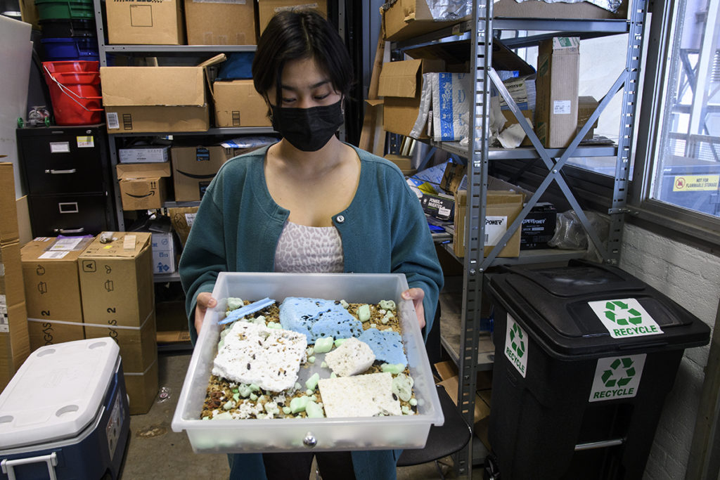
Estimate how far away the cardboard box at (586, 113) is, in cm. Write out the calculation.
Opposite edges: (588, 96), (587, 139)
True size ≈ 16.0 cm
Apparent size = sqrt((588 - 587)^2 + (139 - 96)^2) = 43 px
Focal length ≈ 520 px
Depth = focal length * true size / apparent size = 520 * 16.0 / 43 = 193.5 cm
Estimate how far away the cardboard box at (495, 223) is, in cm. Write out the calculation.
Opposite edges: (454, 225), (521, 225)
True size ≈ 25.0 cm
Apparent size = 521 - 454 = 67 px
Depth = focal length * true size / apparent size = 520 * 25.0 / 67 = 194.0 cm
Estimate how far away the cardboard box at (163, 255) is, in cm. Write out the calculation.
Opposite edges: (162, 232), (165, 274)
True size ≈ 23.8 cm
Apparent size = sqrt((165 - 162)^2 + (274 - 232)^2) = 42 px
Depth = focal length * true size / apparent size = 520 * 23.8 / 42 = 294.7 cm
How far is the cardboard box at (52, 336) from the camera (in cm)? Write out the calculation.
Opposite edges: (29, 335), (84, 329)
True size ≈ 26.3 cm
Apparent size = sqrt((84 - 29)^2 + (335 - 329)^2) = 55 px
Depth = focal length * true size / apparent size = 520 * 26.3 / 55 = 248.7 cm
